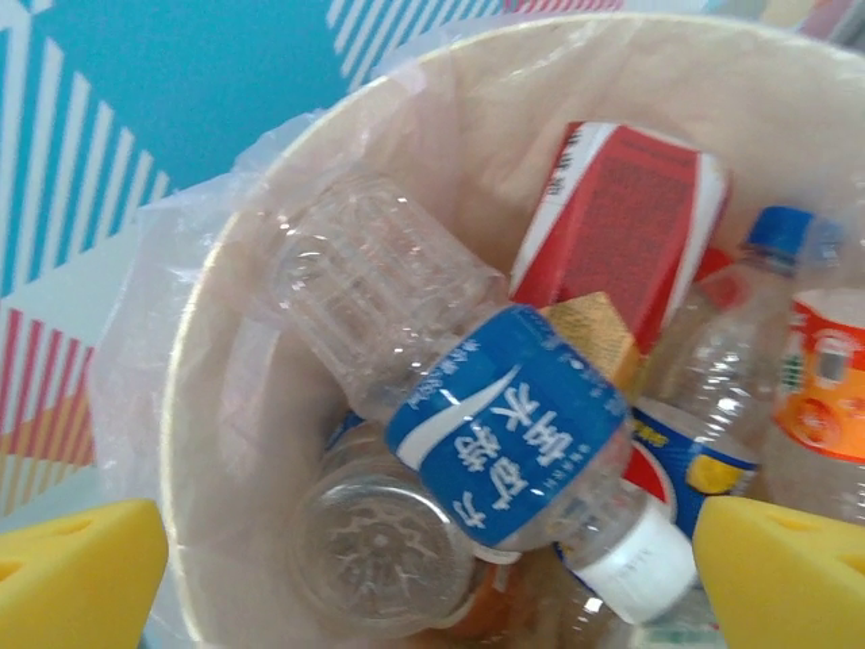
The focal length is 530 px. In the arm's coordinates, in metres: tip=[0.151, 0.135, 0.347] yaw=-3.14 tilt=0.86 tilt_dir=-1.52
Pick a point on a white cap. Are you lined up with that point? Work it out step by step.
White cap: pixel (646, 573)
Where the gripper would land if lowered straight down: (442, 540)
Error right in the image ~ 0.055 m
Error up in the image ~ -0.010 m
Image right, in the arm's axes = (cos(yaw), sin(yaw)) = (cos(-3.14), sin(-3.14)) = (-1.000, -0.002)
Image up, in the arm's axes = (-sin(yaw), cos(yaw)) = (0.002, -1.000)
Move = error right * image right + error up * image up = 0.055 * (-1.000, -0.002) + (-0.010) * (0.002, -1.000) = (-0.055, 0.010) m
Goal = tip + move = (0.151, 0.135) + (-0.055, 0.010) = (0.096, 0.145) m
Length of the move = sqrt((-0.055)**2 + 0.010**2) = 0.056 m
Lined up (within 0.02 m)? 0.056 >= 0.02, so no
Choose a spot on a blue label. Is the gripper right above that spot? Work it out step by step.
Blue label: pixel (511, 415)
Where the gripper would land if lowered straight down: (442, 540)
Error right in the image ~ 0.019 m
Error up in the image ~ 0.029 m
Image right, in the arm's axes = (cos(yaw), sin(yaw)) = (cos(-3.14), sin(-3.14)) = (-1.000, -0.002)
Image up, in the arm's axes = (-sin(yaw), cos(yaw)) = (0.002, -1.000)
Move = error right * image right + error up * image up = 0.019 * (-1.000, -0.002) + 0.029 * (0.002, -1.000) = (-0.019, -0.029) m
Goal = tip + move = (0.151, 0.135) + (-0.019, -0.029) = (0.132, 0.106) m
Length of the move = sqrt((-0.019)**2 + (-0.029)**2) = 0.035 m
Lined up (within 0.02 m)? 0.035 >= 0.02, so no
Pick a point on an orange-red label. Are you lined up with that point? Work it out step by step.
Orange-red label: pixel (821, 381)
Where the gripper would land if lowered straight down: (442, 540)
Error right in the image ~ 0.115 m
Error up in the image ~ 0.042 m
Image right, in the arm's axes = (cos(yaw), sin(yaw)) = (cos(-3.14), sin(-3.14)) = (-1.000, -0.002)
Image up, in the arm's axes = (-sin(yaw), cos(yaw)) = (0.002, -1.000)
Move = error right * image right + error up * image up = 0.115 * (-1.000, -0.002) + 0.042 * (0.002, -1.000) = (-0.115, -0.042) m
Goal = tip + move = (0.151, 0.135) + (-0.115, -0.042) = (0.036, 0.093) m
Length of the move = sqrt((-0.115)**2 + (-0.042)**2) = 0.122 m
Lined up (within 0.02 m)? 0.122 >= 0.02, so no
